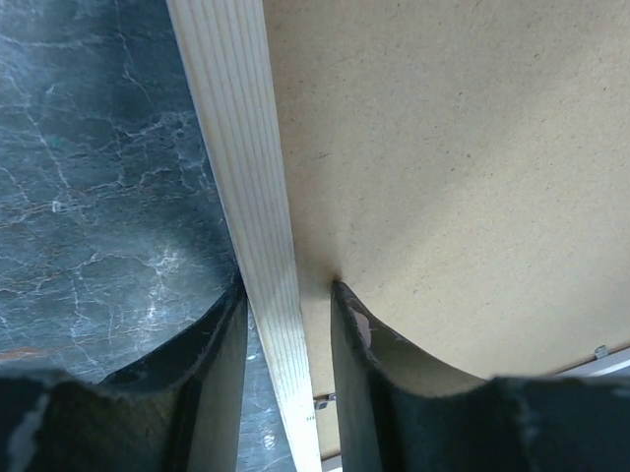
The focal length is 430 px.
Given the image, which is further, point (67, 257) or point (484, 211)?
point (484, 211)

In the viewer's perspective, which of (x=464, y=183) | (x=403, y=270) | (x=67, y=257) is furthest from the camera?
(x=403, y=270)

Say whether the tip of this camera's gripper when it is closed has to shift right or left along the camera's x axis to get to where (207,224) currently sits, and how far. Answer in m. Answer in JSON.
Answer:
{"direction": "left", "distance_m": 0.022}

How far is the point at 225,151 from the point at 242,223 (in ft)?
0.075

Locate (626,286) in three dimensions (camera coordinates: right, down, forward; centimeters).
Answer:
(16.6, 2.7, 23.4)

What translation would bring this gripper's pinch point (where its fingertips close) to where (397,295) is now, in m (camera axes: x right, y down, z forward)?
(0.042, 0.005, 0.022)

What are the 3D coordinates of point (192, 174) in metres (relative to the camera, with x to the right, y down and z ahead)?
(-0.032, -0.016, 0.111)

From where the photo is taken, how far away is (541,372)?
29.0 cm

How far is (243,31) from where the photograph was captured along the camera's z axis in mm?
82

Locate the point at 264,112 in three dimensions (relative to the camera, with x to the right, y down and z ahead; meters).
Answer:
(-0.011, -0.028, 0.095)

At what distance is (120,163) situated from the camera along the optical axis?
102 millimetres

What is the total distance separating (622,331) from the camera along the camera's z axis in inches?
11.17

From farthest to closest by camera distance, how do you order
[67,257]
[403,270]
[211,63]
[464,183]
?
1. [403,270]
2. [464,183]
3. [67,257]
4. [211,63]

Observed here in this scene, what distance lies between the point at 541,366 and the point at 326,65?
0.267 metres

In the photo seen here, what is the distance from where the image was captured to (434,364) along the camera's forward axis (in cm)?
7.9

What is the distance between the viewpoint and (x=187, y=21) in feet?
0.256

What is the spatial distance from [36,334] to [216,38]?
111 millimetres

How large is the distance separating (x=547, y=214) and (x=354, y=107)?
0.327 ft

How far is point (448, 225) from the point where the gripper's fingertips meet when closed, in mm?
60

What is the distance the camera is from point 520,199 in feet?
0.495

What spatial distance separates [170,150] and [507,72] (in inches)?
3.47

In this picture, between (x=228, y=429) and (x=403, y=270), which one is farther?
(x=403, y=270)

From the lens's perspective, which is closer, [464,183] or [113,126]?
[113,126]

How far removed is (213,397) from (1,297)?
3.30 inches

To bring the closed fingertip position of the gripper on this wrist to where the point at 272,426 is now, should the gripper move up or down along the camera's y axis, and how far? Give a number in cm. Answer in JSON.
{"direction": "down", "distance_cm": 8.4}

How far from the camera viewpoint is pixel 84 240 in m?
0.113

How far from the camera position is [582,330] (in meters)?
0.259
